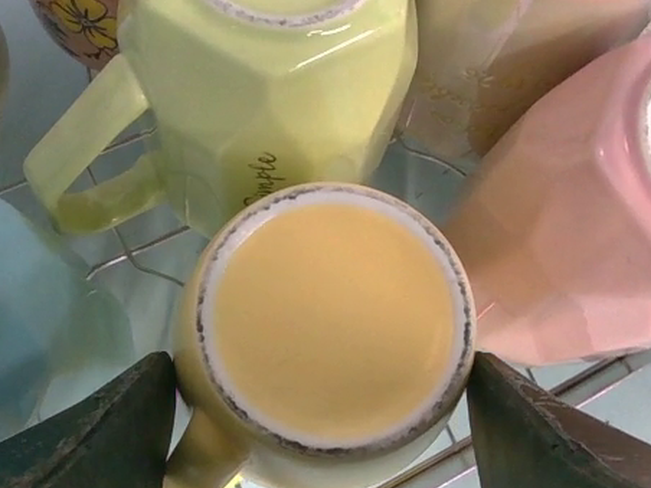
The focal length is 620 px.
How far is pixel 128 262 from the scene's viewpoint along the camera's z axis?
0.254 meters

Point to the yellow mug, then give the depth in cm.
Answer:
(330, 318), 11.3 cm

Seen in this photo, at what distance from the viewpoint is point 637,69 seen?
13.5cm

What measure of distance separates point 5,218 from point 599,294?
136mm

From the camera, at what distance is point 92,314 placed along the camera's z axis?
0.556 ft

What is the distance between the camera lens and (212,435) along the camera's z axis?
105 mm

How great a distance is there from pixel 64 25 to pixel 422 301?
164mm

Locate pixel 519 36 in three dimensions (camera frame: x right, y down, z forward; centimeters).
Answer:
(5.0, -5.3, 16.3)

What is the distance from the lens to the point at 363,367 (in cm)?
11.0

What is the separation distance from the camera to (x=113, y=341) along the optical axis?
18.6cm

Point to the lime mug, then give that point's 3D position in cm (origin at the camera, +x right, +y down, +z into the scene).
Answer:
(274, 66), at (-1.0, -3.6, 12.8)

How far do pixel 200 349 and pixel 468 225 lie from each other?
0.325ft

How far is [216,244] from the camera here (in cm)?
11.7

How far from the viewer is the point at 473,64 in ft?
0.599

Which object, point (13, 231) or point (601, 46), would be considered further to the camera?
point (601, 46)

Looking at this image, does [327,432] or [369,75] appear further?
[369,75]

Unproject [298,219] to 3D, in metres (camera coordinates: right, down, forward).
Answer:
(-0.005, -0.005, 0.121)

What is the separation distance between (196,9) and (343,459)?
92mm

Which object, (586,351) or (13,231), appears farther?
(586,351)
